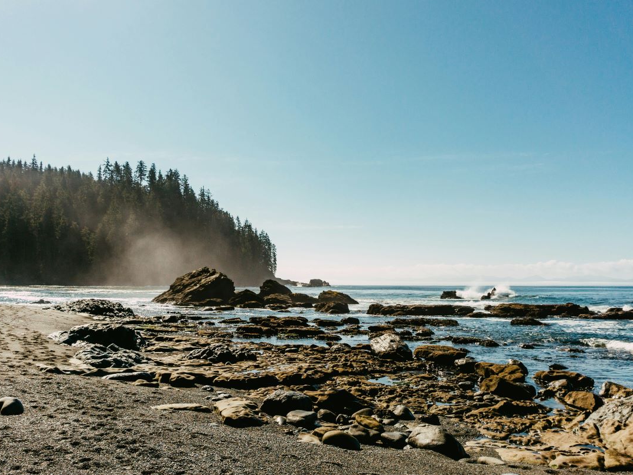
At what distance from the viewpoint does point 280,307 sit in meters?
54.5

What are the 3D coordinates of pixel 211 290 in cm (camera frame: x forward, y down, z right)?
(5756, 779, -1501)

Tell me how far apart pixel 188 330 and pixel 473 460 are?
23.0 metres

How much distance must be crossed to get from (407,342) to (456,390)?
11694 millimetres

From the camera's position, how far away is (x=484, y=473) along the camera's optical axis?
6776mm

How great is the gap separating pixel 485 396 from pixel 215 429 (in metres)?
8.65

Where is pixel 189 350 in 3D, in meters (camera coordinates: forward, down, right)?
(18.59, 5.31, -5.87)

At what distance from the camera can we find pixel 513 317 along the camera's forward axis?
43163mm

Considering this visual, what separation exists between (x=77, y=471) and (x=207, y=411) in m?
3.96

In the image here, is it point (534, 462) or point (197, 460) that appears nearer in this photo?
point (197, 460)

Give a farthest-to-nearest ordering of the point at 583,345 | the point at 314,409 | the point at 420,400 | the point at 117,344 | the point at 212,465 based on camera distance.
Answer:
the point at 583,345 > the point at 117,344 > the point at 420,400 > the point at 314,409 > the point at 212,465

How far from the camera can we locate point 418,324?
34985 millimetres

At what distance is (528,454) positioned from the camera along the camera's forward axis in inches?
311

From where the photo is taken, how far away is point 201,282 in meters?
58.9

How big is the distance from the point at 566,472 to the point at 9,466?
340 inches

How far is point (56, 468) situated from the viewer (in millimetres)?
5096

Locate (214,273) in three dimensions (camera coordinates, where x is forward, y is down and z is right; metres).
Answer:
(60.41, 5.60, -15.40)

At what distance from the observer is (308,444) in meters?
7.39

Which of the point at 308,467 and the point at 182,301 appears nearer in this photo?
the point at 308,467

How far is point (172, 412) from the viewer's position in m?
8.34

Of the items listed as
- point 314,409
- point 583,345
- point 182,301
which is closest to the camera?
point 314,409

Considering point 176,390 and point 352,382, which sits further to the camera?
point 352,382

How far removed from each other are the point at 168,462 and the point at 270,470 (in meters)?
1.45
